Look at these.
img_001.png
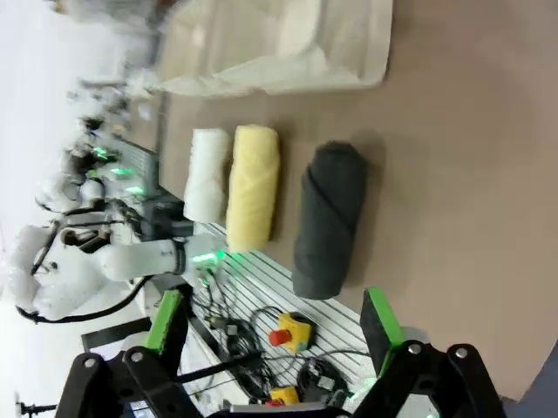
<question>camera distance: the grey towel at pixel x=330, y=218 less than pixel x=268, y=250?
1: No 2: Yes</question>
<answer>2</answer>
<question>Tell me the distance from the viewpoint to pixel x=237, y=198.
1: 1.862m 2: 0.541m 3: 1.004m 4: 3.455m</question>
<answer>2</answer>
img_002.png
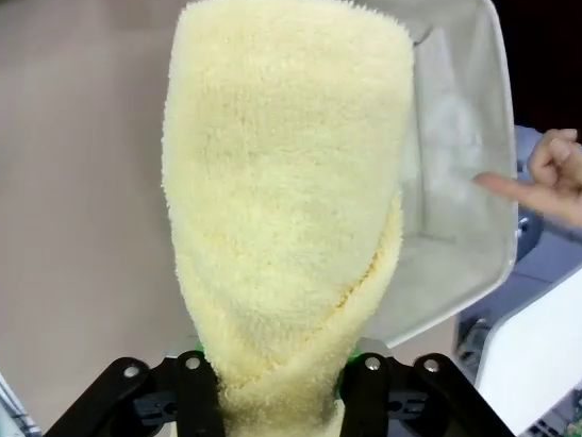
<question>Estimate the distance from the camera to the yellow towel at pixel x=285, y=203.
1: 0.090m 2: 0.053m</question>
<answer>1</answer>
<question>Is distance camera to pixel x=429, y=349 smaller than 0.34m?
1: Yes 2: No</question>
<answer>2</answer>
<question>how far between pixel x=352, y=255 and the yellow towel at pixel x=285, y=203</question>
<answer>0.023m</answer>
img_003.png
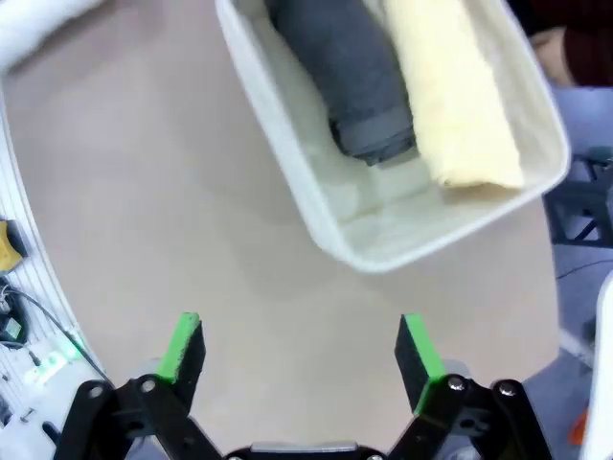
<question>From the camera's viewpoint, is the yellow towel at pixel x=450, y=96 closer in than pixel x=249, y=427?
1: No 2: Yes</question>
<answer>2</answer>
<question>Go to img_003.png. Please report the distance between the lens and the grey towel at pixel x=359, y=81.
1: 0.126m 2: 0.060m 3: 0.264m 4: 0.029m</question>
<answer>3</answer>
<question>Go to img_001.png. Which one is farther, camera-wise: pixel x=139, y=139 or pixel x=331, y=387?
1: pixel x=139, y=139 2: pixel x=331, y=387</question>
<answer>1</answer>
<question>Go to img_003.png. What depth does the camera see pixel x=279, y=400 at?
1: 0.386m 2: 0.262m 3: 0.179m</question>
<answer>1</answer>
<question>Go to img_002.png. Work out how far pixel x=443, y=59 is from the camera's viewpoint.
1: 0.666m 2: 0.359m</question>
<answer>2</answer>
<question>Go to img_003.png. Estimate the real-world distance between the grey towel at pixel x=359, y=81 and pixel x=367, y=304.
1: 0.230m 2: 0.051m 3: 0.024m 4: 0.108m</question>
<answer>1</answer>
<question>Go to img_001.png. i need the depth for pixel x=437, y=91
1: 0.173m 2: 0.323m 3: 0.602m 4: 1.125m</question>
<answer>2</answer>
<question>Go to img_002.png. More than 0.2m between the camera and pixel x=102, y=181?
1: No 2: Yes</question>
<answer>2</answer>
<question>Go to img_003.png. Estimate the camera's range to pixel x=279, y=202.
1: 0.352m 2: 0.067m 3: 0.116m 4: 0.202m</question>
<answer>1</answer>
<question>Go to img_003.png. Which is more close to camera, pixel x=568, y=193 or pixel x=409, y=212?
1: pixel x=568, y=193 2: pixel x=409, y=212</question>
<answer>2</answer>
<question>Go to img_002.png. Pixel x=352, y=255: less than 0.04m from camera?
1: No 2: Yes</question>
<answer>1</answer>
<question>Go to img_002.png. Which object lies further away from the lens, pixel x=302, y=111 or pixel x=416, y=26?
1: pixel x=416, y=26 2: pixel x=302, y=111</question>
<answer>1</answer>
